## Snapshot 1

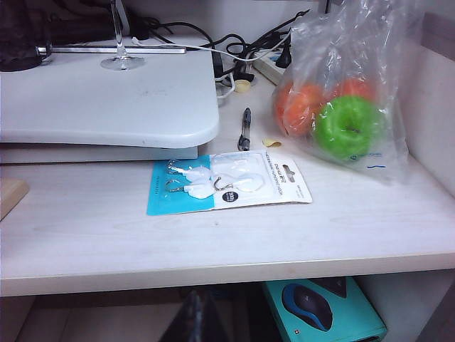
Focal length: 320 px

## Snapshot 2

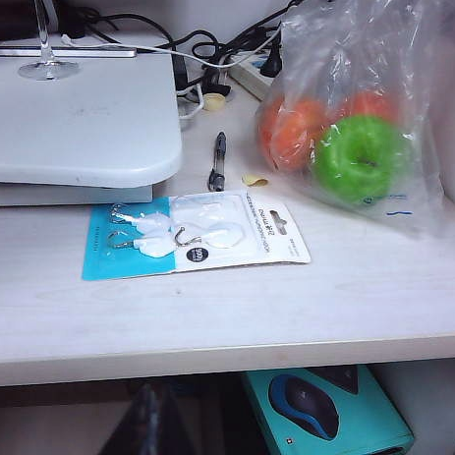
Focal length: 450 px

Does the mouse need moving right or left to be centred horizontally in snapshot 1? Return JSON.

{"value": "left"}

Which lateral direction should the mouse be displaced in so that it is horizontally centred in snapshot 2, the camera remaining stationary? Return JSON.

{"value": "left"}

